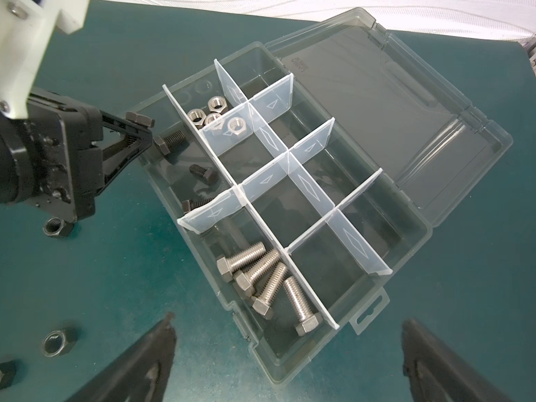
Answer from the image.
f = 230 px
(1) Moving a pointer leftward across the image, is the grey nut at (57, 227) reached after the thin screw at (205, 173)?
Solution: yes
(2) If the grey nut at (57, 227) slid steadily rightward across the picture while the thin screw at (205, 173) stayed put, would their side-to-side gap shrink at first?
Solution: yes
